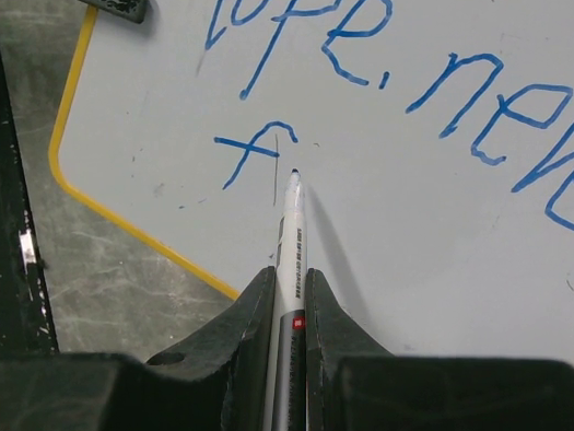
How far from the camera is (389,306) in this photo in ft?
0.649

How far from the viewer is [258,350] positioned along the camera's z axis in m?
0.095

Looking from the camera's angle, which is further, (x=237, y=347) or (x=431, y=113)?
(x=431, y=113)

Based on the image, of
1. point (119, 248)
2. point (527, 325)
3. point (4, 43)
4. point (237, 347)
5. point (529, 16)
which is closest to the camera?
point (237, 347)

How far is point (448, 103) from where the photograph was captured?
17.3 cm

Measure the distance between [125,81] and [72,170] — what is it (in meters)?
0.059

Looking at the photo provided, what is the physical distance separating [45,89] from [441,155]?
380 millimetres

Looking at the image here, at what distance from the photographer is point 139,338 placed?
0.349 m

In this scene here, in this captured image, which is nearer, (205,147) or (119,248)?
(205,147)

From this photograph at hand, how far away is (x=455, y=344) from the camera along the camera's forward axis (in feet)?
0.629

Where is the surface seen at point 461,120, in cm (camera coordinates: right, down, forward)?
(7.2, -3.9, 17.3)

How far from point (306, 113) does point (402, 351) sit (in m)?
0.120

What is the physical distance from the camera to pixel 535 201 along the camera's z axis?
0.558 ft

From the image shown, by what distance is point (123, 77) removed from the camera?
21.7cm

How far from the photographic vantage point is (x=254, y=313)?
4.10 inches

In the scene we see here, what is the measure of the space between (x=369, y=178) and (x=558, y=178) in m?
0.076

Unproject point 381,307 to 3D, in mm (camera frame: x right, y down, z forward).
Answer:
(44, 43, 199)

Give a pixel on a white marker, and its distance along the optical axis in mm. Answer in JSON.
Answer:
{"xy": [291, 240], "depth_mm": 146}
